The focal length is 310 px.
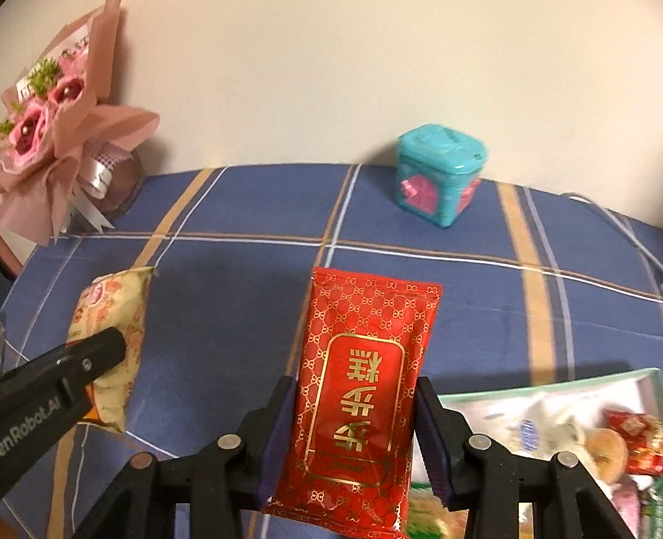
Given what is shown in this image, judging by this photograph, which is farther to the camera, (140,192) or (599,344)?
(140,192)

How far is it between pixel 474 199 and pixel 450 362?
8.62 inches

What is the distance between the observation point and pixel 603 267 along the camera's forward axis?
259 mm

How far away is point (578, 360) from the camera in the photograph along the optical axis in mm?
198

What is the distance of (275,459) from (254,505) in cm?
1.8

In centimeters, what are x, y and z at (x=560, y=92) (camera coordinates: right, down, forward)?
(27.0, -22.8, 24.8)

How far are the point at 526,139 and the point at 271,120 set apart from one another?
1.098 feet

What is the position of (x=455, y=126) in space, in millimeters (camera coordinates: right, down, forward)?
(150, -182, 330)

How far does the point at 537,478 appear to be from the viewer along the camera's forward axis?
52mm

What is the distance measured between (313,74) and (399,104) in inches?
4.37

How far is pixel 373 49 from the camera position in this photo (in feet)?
0.927

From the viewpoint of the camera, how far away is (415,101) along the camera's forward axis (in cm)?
32.0

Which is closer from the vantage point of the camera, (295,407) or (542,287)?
(295,407)

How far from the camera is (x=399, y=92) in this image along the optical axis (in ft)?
1.039

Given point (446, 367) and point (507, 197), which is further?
point (507, 197)

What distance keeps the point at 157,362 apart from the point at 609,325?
17.66 inches

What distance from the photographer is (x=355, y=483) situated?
85 mm

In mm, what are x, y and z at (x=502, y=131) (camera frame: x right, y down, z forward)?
(210, -182, 315)

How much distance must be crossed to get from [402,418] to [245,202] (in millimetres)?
331

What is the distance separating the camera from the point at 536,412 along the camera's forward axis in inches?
6.92

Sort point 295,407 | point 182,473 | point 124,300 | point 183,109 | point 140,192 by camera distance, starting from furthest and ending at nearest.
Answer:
point 140,192 → point 183,109 → point 124,300 → point 295,407 → point 182,473

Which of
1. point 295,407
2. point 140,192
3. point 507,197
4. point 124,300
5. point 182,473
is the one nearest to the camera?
point 182,473

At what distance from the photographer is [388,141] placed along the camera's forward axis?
1.208ft
